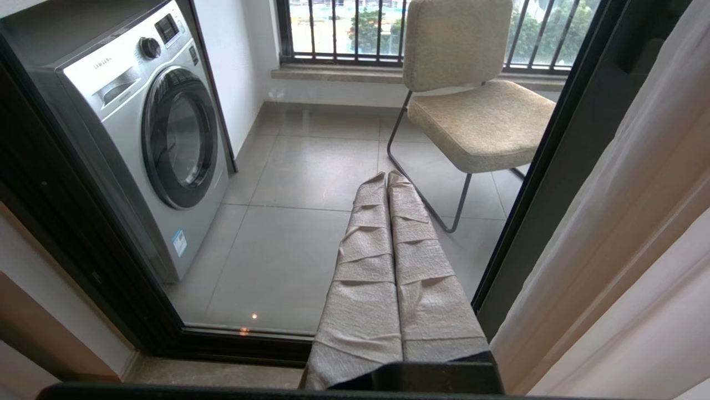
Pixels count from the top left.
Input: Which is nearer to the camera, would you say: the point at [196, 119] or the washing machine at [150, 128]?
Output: the washing machine at [150, 128]
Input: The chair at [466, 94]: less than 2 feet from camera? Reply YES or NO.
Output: NO
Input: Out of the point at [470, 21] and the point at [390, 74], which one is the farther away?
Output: the point at [390, 74]
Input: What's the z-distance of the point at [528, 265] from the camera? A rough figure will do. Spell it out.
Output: two feet
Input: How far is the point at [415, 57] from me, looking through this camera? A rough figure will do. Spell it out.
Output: five feet
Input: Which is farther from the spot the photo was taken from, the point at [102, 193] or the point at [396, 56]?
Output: the point at [396, 56]
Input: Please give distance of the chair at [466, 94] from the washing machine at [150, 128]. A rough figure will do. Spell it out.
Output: four feet
